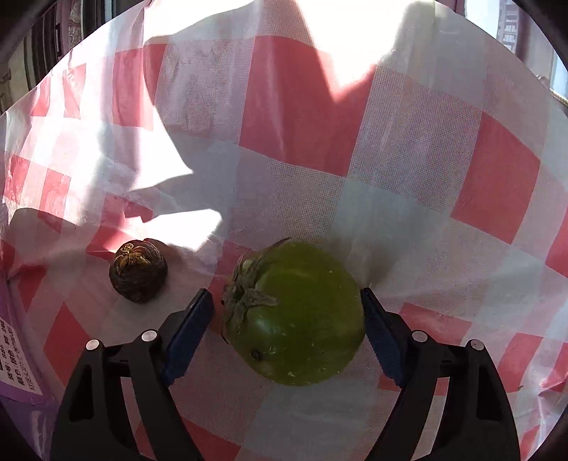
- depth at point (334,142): 9.2 centimeters
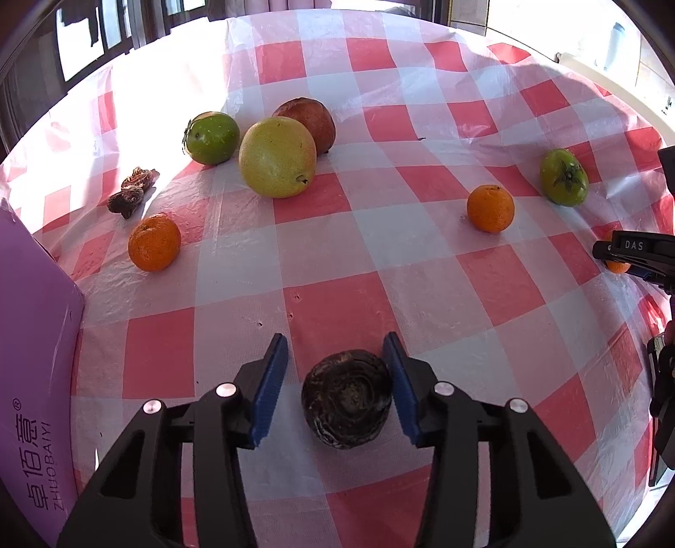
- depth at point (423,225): 17.2 centimeters
